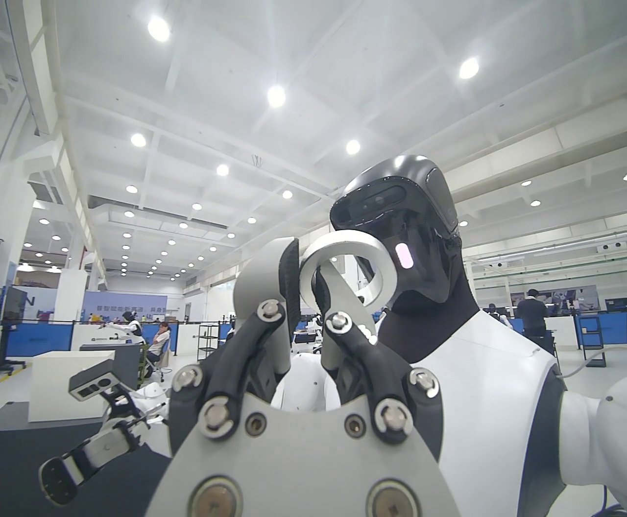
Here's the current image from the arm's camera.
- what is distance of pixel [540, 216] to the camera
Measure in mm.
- 6147 millimetres
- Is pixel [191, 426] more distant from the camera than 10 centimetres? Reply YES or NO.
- NO
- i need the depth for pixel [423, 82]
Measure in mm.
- 4101 millimetres
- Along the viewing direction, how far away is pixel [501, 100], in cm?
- 428.3 centimetres
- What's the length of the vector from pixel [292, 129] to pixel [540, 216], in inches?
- 280.0 inches
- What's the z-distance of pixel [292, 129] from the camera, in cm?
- 491.1 centimetres
